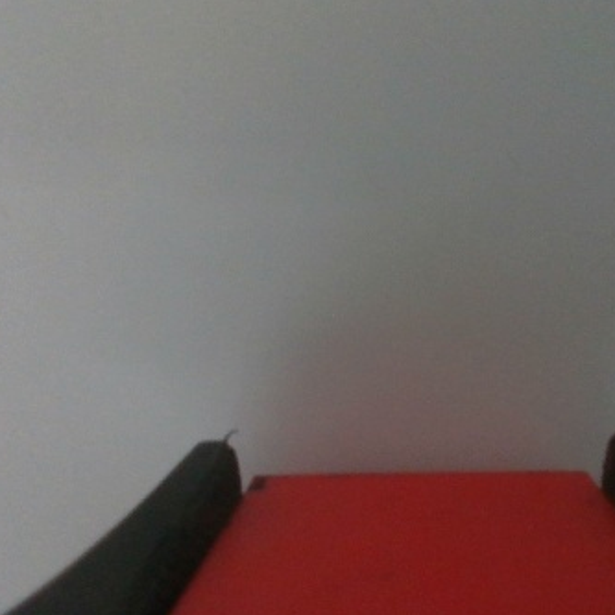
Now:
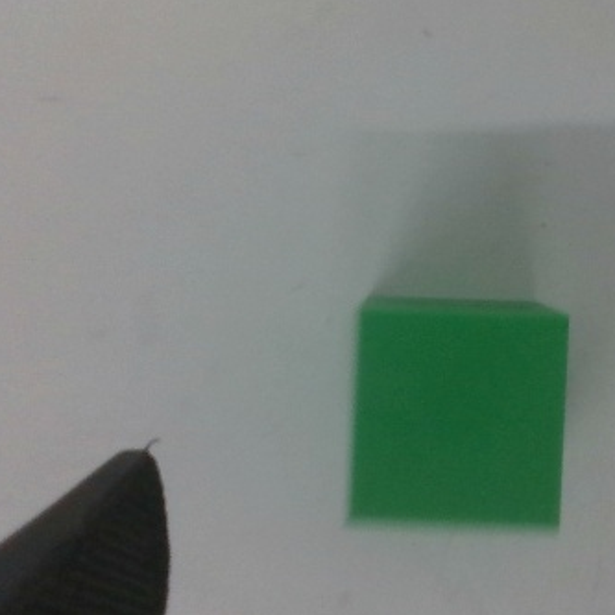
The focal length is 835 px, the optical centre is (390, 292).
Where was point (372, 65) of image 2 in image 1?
out of view
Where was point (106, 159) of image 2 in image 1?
out of view
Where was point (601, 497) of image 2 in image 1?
out of view
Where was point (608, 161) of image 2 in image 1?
out of view
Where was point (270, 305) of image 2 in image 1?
out of view
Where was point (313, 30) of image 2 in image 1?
out of view
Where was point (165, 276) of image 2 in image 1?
out of view
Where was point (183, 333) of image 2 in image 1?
out of view
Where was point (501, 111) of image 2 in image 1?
out of view
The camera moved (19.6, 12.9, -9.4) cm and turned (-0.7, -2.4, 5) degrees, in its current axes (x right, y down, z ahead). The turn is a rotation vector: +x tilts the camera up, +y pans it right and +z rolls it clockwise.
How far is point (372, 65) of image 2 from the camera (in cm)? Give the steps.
In image 1: out of view, so can't triangulate
Estimated depth: about 24.2 cm
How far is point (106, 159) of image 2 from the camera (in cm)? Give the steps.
In image 1: out of view, so can't triangulate
Estimated depth: about 24.3 cm
